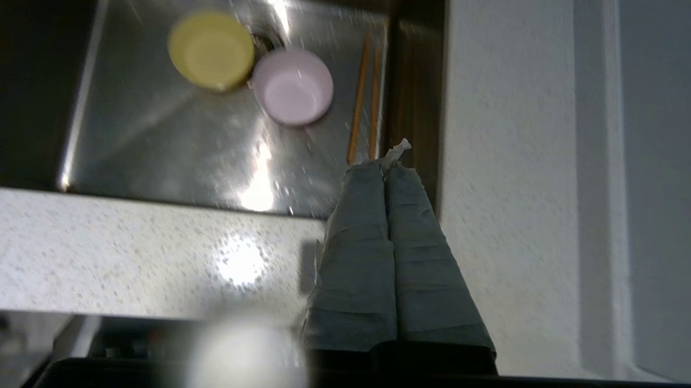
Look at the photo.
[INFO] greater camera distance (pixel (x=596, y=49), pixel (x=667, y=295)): pixel (x=596, y=49)
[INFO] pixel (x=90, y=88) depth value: 525 mm
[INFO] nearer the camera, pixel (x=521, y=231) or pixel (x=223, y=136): pixel (x=521, y=231)
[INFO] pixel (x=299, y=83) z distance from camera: 562 mm
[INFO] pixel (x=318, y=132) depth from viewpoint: 557 mm
